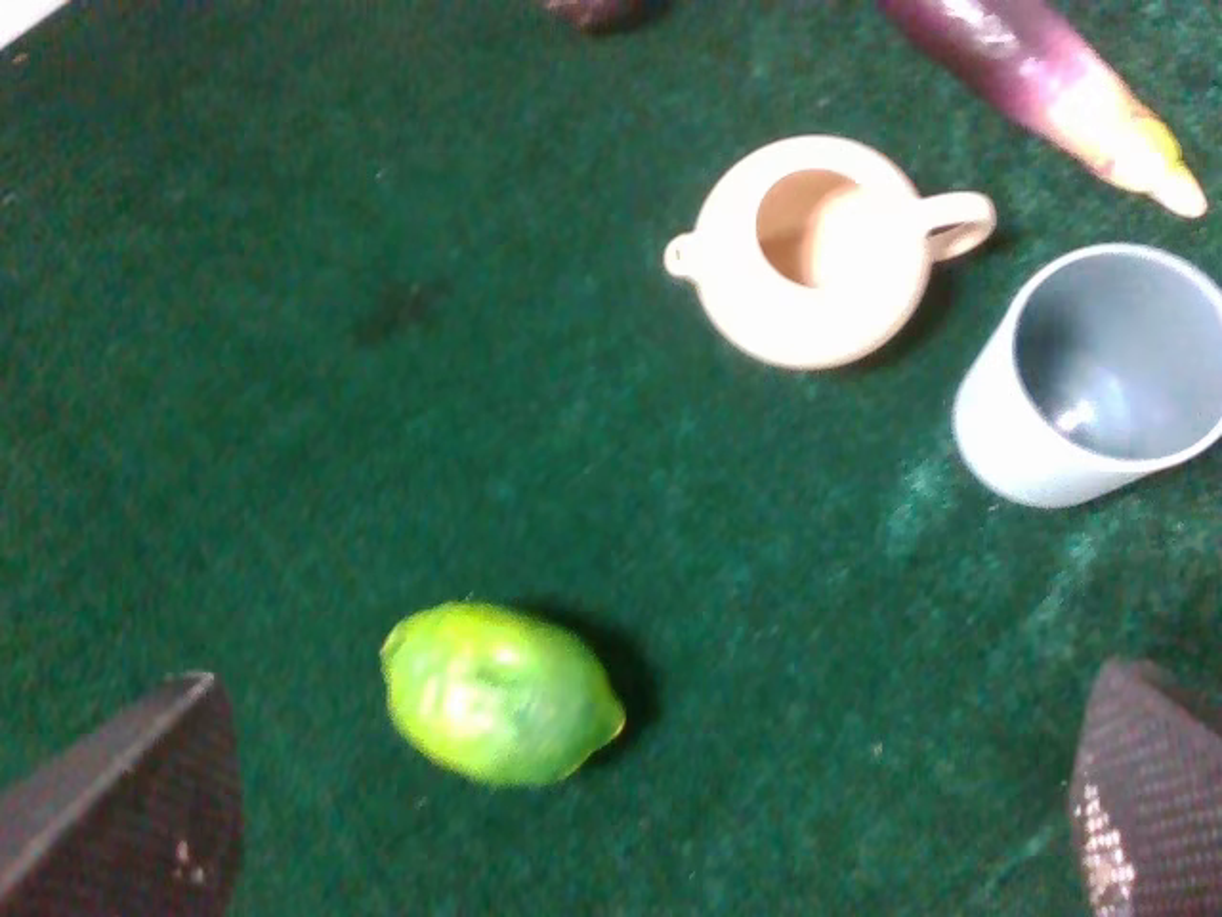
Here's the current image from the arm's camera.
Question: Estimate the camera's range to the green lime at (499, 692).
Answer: about 39.7 centimeters

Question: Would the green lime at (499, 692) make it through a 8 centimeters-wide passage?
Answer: yes

